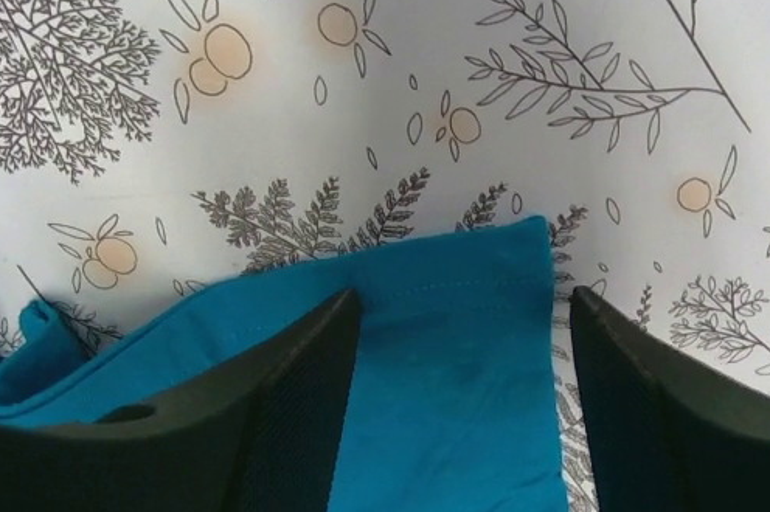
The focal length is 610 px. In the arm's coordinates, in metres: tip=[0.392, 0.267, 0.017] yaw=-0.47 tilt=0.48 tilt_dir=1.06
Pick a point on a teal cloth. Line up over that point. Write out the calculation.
Teal cloth: at (447, 497)
Spot straight below the gripper: (462, 298)
Offset right in the image: about -0.004 m
Offset up in the image: about -0.068 m
Image right, in the arm's axes = (cos(yaw), sin(yaw)) = (cos(-0.47), sin(-0.47)) = (0.892, -0.453)
Image up, in the arm's axes = (-sin(yaw), cos(yaw)) = (0.453, 0.892)
Move = offset right * image right + offset up * image up = -0.004 * (0.892, -0.453) + (-0.068) * (0.453, 0.892) = (-0.034, -0.059) m
New position = tip + move = (0.392, 0.267) + (-0.034, -0.059) = (0.358, 0.208) m
Length of the move = sqrt((-0.034)^2 + (-0.059)^2) = 0.068 m
Lined up to begin with (within 0.02 m)? 0.068 >= 0.02, so no
